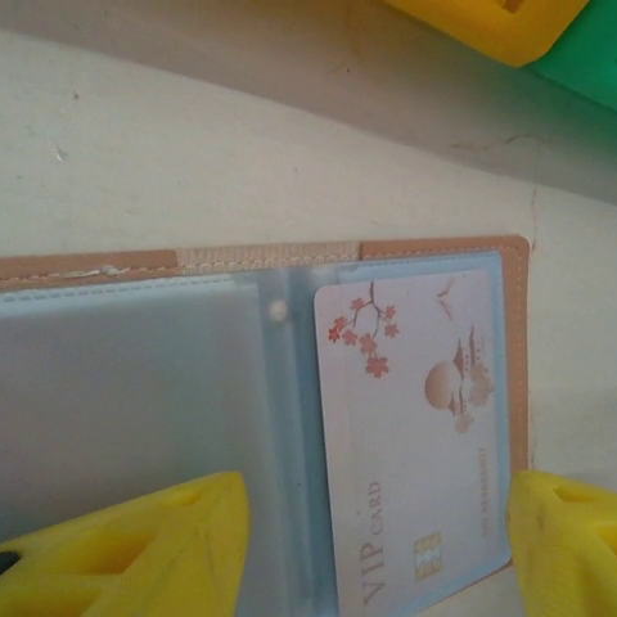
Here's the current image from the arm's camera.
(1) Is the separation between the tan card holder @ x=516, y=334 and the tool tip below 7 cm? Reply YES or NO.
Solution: NO
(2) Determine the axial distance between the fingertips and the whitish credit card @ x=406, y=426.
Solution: ~37 mm
